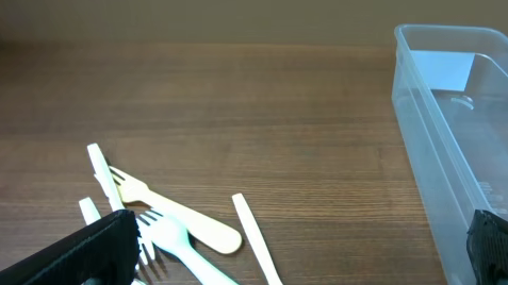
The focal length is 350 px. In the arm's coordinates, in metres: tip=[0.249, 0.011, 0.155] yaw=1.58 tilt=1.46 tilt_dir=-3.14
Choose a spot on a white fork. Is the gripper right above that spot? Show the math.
White fork: at (168, 233)
Going straight down, the gripper lands: below the picture
Gap right in the picture ≈ -0.101 m
Gap up in the picture ≈ 0.109 m
Picture right, in the arm's axes = (cos(yaw), sin(yaw)) = (cos(1.58), sin(1.58)) = (-0.009, 1.000)
Picture up, in the arm's axes = (-sin(yaw), cos(yaw)) = (-1.000, -0.009)
Move = gap right × picture right + gap up × picture up = -0.101 × (-0.009, 1.000) + 0.109 × (-1.000, -0.009) = (-0.108, -0.102) m
Target = tip + move = (0.249, 0.011) + (-0.108, -0.102) = (0.141, -0.091) m
Distance to move = √((-0.108)² + (-0.102)²) = 0.149 m
Lined up (within 0.02 m)? 0.149 ≥ 0.02, so no
